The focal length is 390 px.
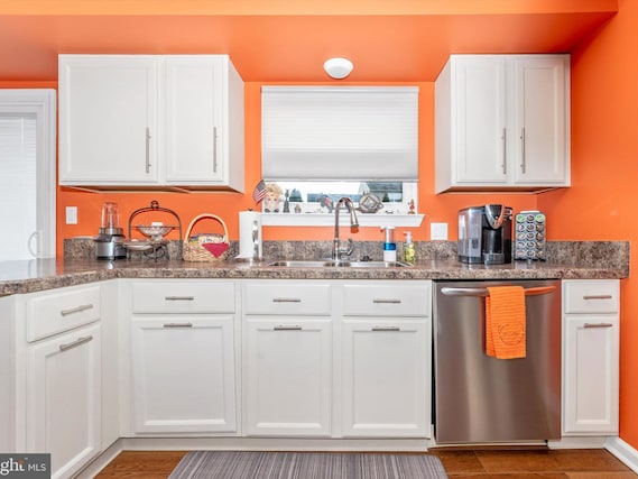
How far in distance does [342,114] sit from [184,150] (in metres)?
1.04

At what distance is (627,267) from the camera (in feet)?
5.92

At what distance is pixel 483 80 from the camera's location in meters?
2.21

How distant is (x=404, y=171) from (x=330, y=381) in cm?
146

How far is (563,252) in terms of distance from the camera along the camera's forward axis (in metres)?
2.26

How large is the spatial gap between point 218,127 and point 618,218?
2181 mm

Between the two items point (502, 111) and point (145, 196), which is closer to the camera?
point (502, 111)

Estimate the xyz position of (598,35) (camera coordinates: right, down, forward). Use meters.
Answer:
(1.46, -1.07, 1.98)

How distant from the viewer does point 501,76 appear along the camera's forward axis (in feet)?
7.25

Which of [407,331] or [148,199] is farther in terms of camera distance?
[148,199]

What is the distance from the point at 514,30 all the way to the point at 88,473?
2.95m

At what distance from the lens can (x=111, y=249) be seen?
97.1 inches

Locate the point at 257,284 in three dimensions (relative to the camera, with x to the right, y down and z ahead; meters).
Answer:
(-0.30, 0.22, 1.90)

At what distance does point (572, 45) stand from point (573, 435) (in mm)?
2083

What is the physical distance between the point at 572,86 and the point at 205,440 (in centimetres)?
279

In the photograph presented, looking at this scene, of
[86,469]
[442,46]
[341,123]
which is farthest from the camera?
[341,123]

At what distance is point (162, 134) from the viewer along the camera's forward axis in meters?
2.29

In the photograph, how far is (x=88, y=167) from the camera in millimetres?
2295

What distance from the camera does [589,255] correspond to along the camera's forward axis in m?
2.04

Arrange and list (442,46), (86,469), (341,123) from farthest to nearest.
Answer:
(341,123), (442,46), (86,469)

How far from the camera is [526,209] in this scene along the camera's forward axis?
8.51ft

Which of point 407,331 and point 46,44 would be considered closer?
point 407,331

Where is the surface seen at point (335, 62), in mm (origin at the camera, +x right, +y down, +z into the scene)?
(100, -1038, 2273)
